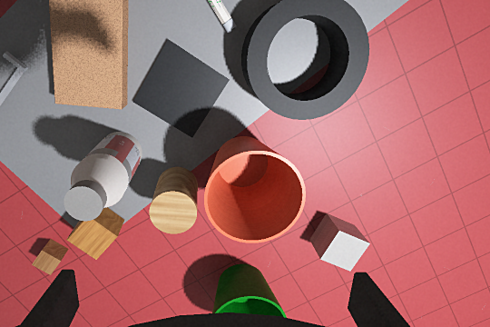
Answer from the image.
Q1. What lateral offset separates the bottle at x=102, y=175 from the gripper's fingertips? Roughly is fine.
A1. Left: 3 inches.

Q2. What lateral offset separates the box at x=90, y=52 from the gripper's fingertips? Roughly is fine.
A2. Left: 4 inches.

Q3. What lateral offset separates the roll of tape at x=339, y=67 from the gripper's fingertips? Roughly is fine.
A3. Right: 5 inches.

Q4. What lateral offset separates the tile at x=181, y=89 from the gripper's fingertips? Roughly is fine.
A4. Left: 1 inch.

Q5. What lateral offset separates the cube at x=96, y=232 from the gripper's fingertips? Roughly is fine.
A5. Left: 5 inches.

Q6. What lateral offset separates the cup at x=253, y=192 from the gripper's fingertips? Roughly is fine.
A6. Right: 2 inches.

